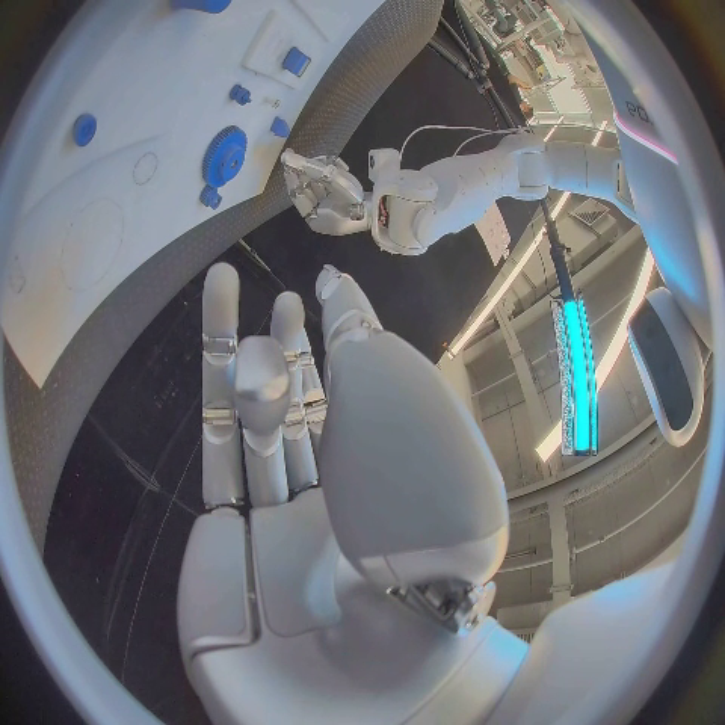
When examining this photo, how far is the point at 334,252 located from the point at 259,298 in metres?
0.44

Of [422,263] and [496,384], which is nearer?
[422,263]

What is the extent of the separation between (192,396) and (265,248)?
0.70 m

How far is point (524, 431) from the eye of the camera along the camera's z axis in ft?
6.75

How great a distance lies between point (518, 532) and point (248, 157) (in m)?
2.93

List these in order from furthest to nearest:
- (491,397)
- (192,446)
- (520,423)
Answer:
(491,397), (520,423), (192,446)

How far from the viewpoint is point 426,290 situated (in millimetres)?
1151

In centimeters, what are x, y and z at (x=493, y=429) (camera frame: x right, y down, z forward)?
(189.2, 76.8, 242.3)

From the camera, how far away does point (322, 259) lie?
1034 millimetres

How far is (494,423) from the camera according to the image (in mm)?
2433

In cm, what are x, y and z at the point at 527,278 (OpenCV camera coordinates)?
(254.3, -98.7, 232.7)

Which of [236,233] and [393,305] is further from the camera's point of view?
[393,305]

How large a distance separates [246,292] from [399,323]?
2.841 ft

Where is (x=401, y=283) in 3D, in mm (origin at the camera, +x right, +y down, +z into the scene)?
(250, -359, 1127)

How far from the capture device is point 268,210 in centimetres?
40.5

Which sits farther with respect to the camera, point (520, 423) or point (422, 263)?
point (520, 423)

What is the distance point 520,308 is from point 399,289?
2.64m

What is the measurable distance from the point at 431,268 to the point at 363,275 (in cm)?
39.9

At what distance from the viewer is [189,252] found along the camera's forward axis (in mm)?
216

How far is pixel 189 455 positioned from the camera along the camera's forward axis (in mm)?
535

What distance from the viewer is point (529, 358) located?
2164mm

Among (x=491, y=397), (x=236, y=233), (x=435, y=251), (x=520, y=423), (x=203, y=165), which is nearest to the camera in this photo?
(x=203, y=165)

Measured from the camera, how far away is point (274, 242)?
3.148 feet
